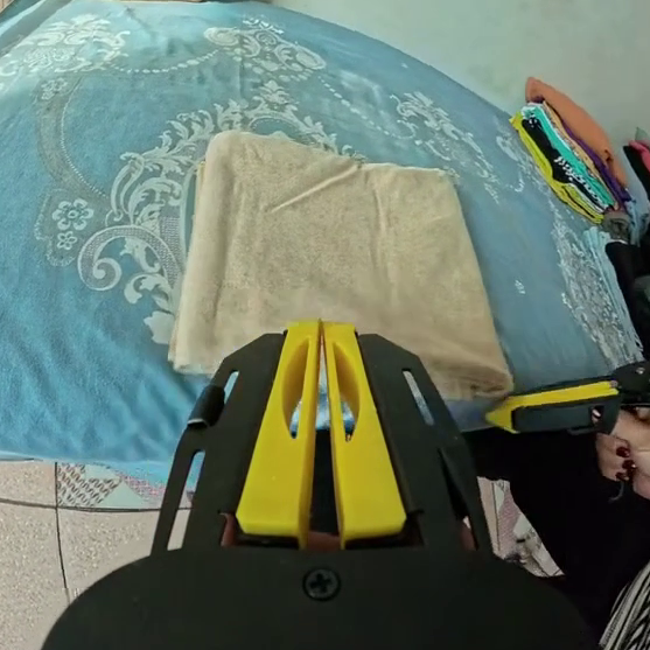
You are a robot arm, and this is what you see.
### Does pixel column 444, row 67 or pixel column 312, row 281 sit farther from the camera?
pixel column 444, row 67

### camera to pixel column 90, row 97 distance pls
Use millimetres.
428

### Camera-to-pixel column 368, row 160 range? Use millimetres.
628

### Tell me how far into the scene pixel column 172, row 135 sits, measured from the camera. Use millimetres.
464

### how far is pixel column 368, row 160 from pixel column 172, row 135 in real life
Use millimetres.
383

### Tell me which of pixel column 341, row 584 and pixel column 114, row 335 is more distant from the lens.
pixel column 114, row 335

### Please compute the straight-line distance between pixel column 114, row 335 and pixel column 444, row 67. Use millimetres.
1611

